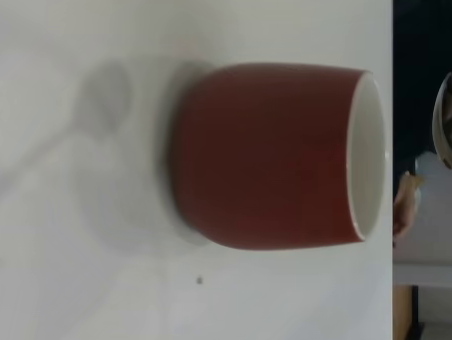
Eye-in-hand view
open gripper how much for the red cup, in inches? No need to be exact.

A grasp on the red cup requires a jaw opening of about 4 inches.

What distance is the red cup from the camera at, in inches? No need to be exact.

The camera is separated from the red cup by 10 inches.

